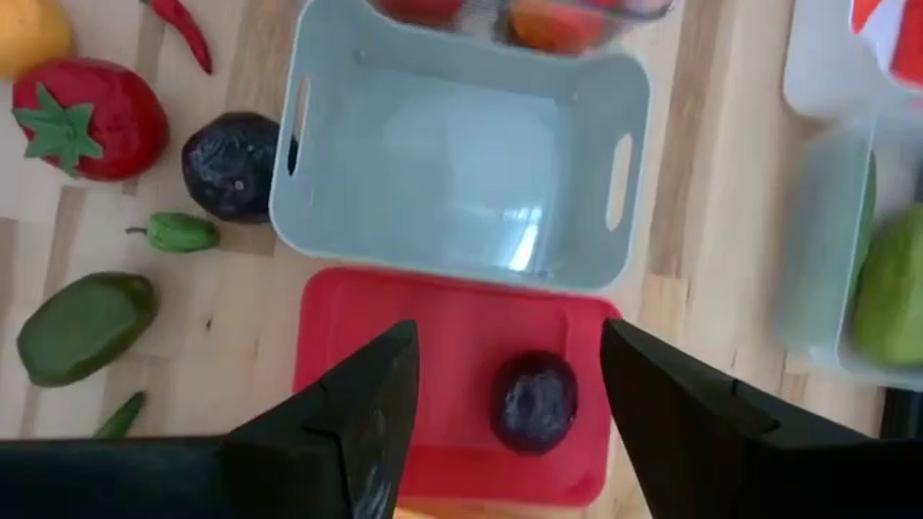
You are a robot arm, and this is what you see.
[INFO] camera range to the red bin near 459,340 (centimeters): 32.9
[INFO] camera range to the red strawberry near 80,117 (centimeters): 23.8
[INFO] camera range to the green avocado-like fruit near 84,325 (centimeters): 25.6
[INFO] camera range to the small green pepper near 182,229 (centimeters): 28.6
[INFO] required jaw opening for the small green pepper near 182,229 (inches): 1.0
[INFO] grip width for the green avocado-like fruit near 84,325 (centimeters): 4.8
